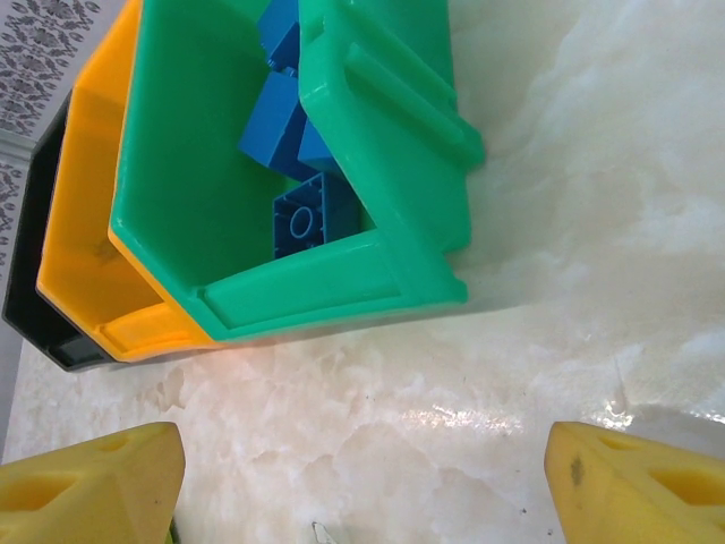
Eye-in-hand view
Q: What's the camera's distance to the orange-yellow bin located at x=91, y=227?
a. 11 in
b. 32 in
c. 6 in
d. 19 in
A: a.
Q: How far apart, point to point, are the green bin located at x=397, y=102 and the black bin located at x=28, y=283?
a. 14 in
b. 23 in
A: a.
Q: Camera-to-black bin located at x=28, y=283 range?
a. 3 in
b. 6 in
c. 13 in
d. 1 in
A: c.
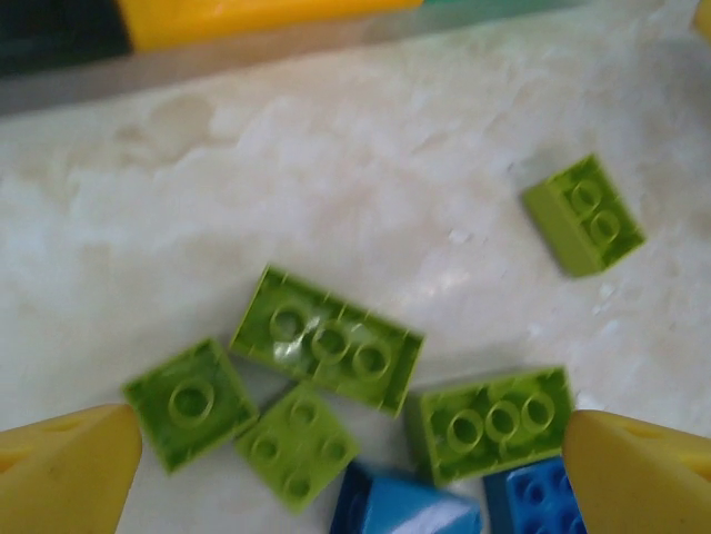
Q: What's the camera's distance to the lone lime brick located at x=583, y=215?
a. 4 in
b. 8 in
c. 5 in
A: b.
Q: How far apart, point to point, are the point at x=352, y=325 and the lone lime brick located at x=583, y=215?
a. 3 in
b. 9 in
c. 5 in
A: c.
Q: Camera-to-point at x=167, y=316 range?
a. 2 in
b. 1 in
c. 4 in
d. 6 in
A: d.
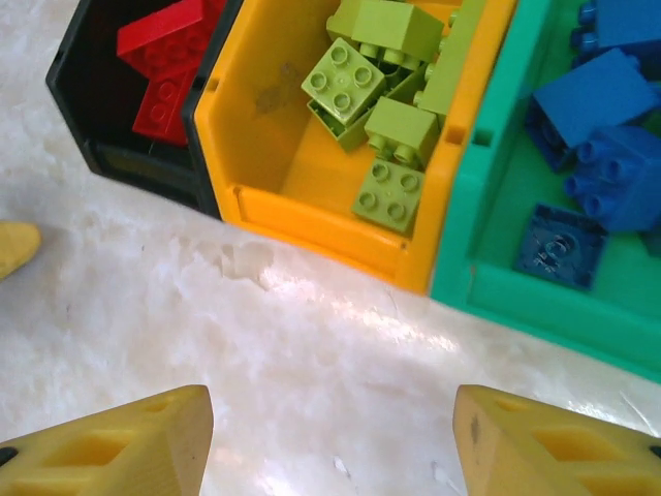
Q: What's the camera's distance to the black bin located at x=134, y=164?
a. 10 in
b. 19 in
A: a.
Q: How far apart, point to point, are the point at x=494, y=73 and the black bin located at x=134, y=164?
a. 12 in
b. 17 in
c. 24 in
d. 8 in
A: d.
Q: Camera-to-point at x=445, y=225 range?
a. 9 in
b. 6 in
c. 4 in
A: b.
